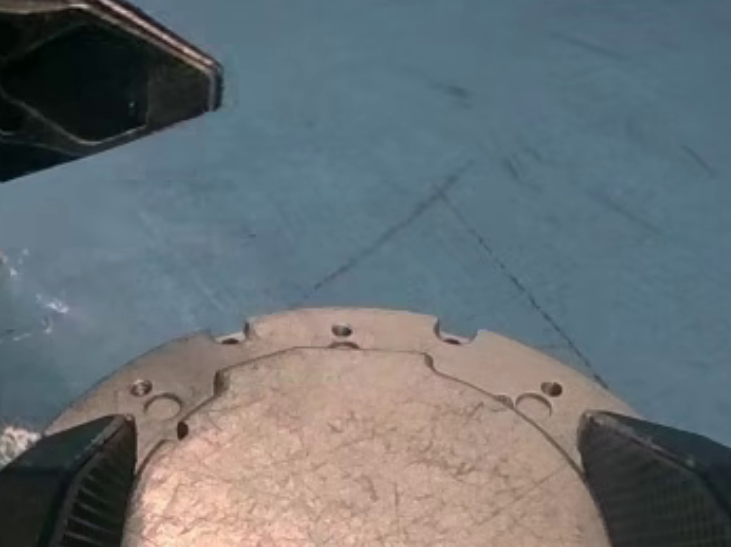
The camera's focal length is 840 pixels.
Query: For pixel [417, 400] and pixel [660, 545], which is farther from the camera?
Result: pixel [417, 400]
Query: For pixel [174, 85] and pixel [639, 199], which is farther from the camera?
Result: pixel [639, 199]
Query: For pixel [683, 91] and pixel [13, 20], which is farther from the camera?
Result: pixel [683, 91]
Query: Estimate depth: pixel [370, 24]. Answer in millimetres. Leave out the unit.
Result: 276
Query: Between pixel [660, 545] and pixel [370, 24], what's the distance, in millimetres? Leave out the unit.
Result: 220
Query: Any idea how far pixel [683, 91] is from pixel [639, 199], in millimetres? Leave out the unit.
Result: 62
